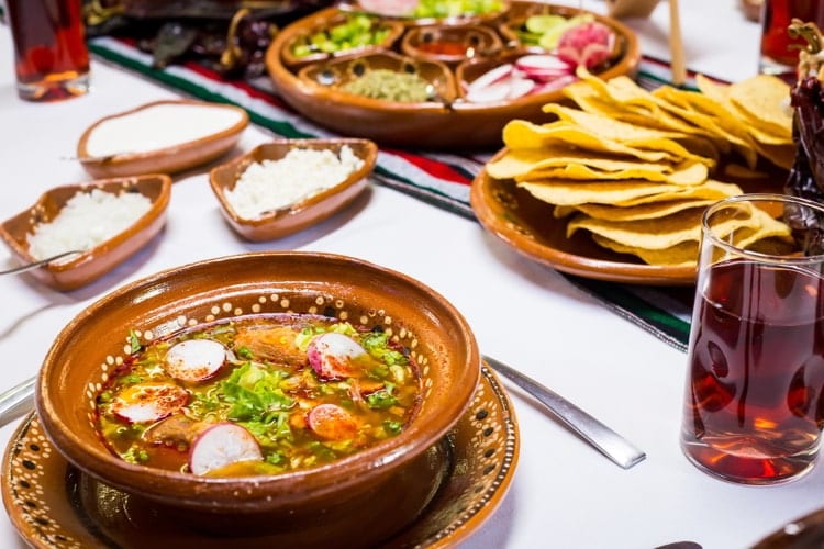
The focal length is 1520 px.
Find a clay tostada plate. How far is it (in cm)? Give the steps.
Location: (577, 249)
Endpoints: (476, 216), (779, 190)
Size in pixels = √((779 − 476)² + (216 − 190)²) = 304 px
Real size ≈ 21.0 cm
Distance from the camera = focal length × real size ÷ size in pixels = 1520 × 21.0 ÷ 304 = 105.0 cm
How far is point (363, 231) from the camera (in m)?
1.119
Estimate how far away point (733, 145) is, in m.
1.126
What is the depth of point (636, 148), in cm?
103.3
